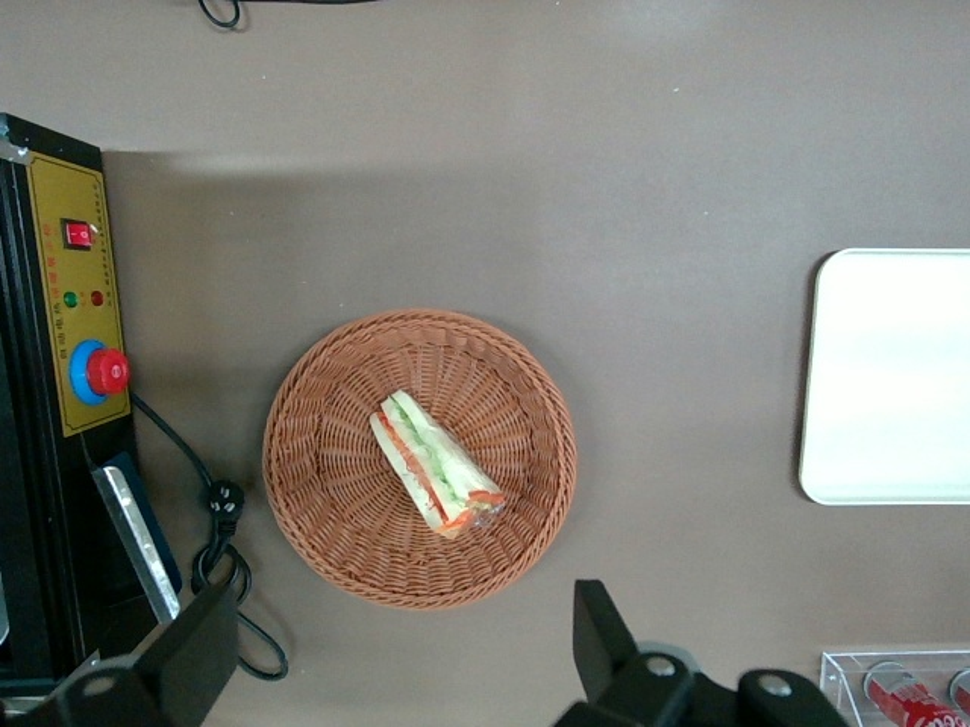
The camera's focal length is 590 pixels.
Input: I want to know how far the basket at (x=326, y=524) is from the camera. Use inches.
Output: Approximately 23.0 in.
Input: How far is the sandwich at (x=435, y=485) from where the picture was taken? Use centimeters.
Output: Approximately 50.1 cm.
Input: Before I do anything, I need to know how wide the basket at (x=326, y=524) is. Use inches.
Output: Approximately 11.5 in.
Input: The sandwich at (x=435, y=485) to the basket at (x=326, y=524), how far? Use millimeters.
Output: Approximately 153 mm.
